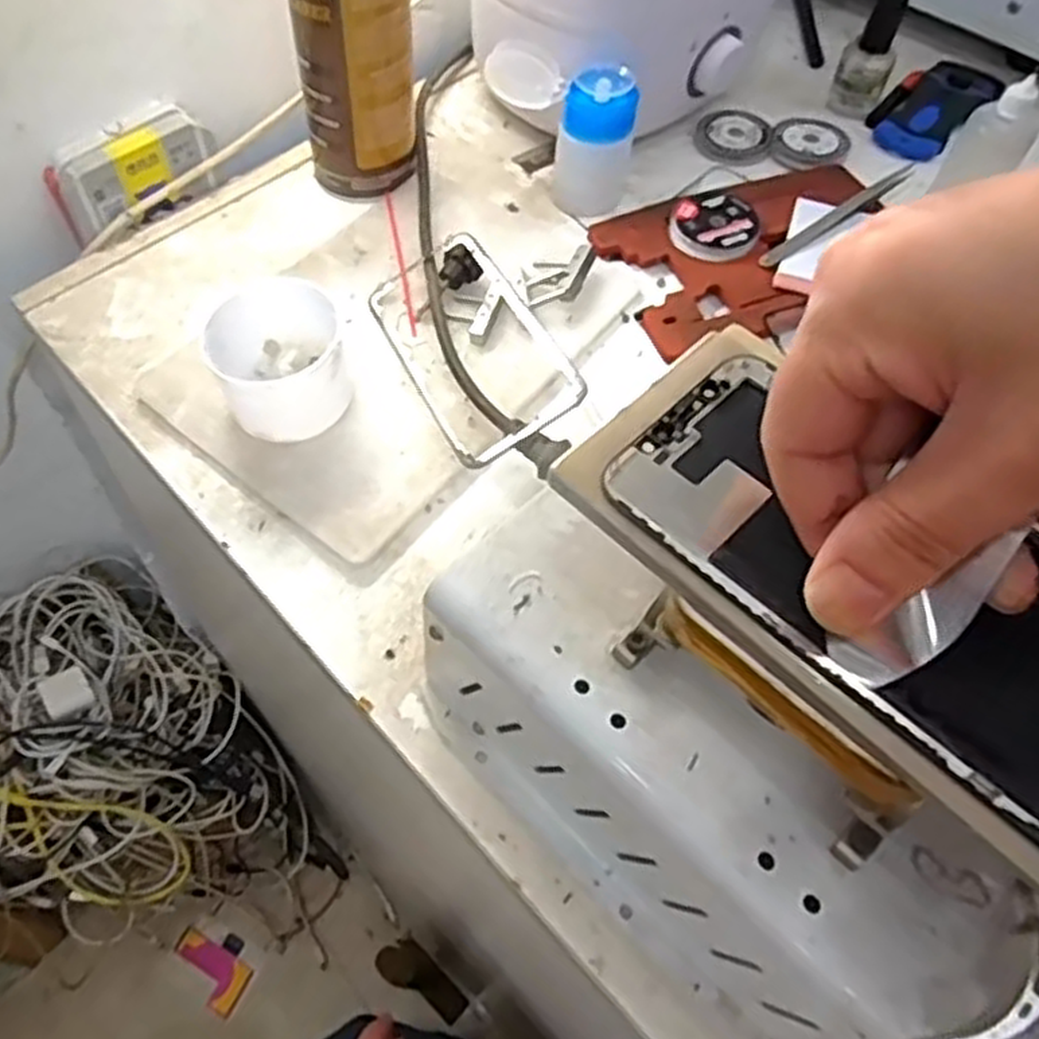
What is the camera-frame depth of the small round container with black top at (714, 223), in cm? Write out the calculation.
Edge pixels: (667, 227), (760, 227)
True size across the view ≈ 5.4 cm
Apparent size = 760 − 667 = 93 px
Focal length ≈ 860 px
Distance from the camera = focal length × true size / apparent size = 860 × 5.4 / 93 = 49.9 cm
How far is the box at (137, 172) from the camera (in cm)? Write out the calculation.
Edge pixels: (62, 214), (195, 119)
True size across the view ≈ 9.8 cm
Apparent size = √((195 − 62)² + (214 − 119)²) = 163 px
Distance from the camera = focal length × true size / apparent size = 860 × 9.8 / 163 = 51.7 cm
